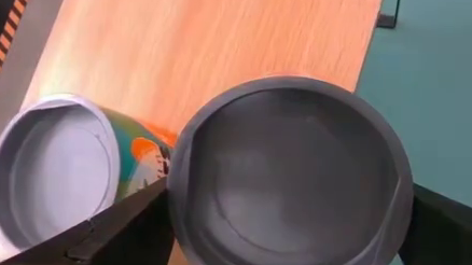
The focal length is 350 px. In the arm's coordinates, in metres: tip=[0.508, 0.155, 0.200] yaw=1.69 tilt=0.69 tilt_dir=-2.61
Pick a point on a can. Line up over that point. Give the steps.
Can: pixel (79, 155)
Where the gripper would land: (283, 191)
Error right in the picture ≈ -0.074 m
Error up in the picture ≈ 0.015 m
Picture right, in the arm's axes = (cos(yaw), sin(yaw)) = (cos(1.69), sin(1.69)) = (-0.119, 0.993)
Picture up, in the arm's axes = (-sin(yaw), cos(yaw)) = (-0.993, -0.119)
Move = error right × picture right + error up × picture up = -0.074 × (-0.119, 0.993) + 0.015 × (-0.993, -0.119) = (-0.006, -0.075) m
Goal = tip + move = (0.508, 0.155) + (-0.006, -0.075) = (0.502, 0.080) m
Distance to move = √((-0.006)² + (-0.075)²) = 0.075 m
Lined up already (within 0.02 m)? 0.075 ≥ 0.02, so no
